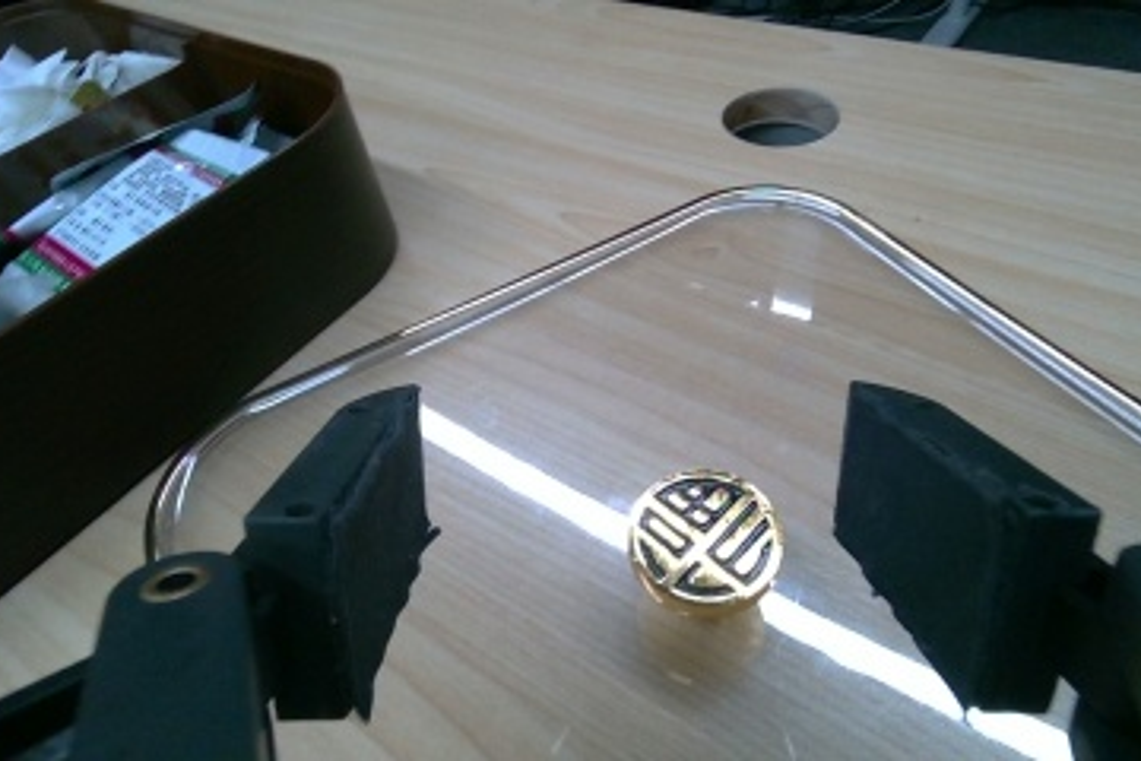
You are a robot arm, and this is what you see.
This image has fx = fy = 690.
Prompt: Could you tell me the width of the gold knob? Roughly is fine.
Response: approximately 3 centimeters

